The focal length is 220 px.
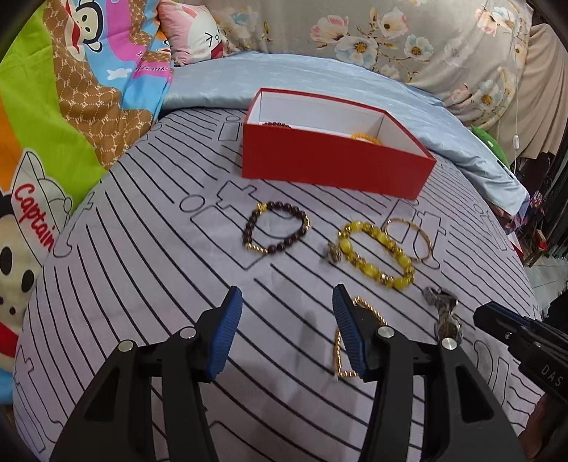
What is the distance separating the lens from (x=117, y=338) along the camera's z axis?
0.371ft

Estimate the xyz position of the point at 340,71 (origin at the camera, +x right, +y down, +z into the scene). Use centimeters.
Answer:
(25.8, -73.2, 80.7)

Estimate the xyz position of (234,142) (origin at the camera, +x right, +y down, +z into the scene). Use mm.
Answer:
(-71, -127, 297)

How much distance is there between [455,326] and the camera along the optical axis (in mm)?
132

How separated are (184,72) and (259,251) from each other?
68.1 centimetres

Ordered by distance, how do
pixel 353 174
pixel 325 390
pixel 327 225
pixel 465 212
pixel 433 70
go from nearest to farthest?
1. pixel 325 390
2. pixel 327 225
3. pixel 353 174
4. pixel 465 212
5. pixel 433 70

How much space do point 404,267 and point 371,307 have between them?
0.061m

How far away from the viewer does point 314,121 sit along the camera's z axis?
0.358m

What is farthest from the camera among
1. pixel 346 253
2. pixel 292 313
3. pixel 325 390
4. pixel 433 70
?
pixel 433 70

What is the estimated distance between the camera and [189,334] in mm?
72

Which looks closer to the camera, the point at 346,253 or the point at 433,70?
the point at 346,253

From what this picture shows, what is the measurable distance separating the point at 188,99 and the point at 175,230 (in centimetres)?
32.5

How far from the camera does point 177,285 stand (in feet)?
0.497

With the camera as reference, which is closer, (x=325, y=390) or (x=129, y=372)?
(x=129, y=372)

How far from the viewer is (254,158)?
0.223m

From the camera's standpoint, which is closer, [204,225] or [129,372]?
[129,372]

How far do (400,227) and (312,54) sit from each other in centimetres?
111.1

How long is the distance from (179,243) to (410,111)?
0.716 m

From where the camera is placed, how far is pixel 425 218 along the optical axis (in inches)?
9.51

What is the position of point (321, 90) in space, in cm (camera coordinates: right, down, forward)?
(9.1, -34.8, 46.7)

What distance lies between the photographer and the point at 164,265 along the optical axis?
0.160 meters

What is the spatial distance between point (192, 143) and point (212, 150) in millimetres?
40

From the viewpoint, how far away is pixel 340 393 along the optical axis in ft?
0.374
